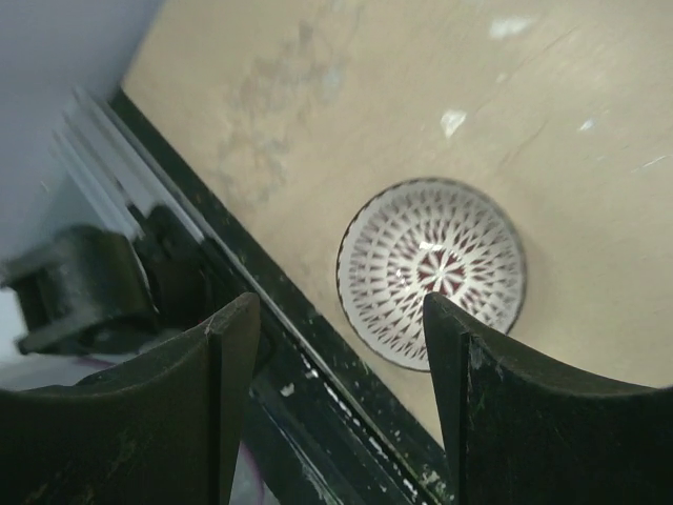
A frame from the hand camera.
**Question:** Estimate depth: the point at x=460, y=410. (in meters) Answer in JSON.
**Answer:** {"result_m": 0.103}

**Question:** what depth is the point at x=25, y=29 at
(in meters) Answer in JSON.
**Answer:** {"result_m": 0.404}

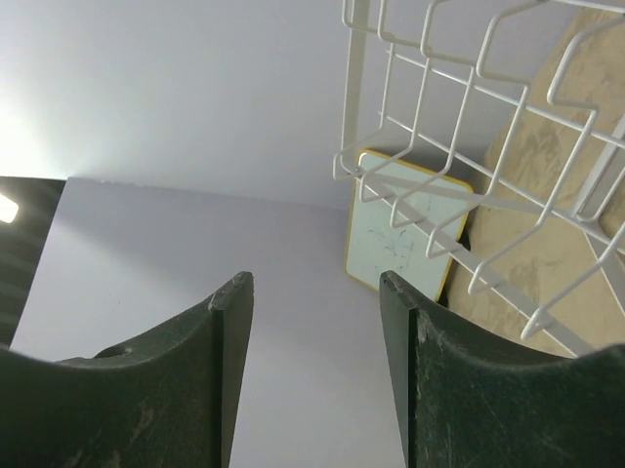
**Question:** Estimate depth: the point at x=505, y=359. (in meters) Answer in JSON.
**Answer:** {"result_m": 0.065}

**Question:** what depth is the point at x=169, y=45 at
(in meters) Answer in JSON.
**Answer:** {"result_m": 0.506}

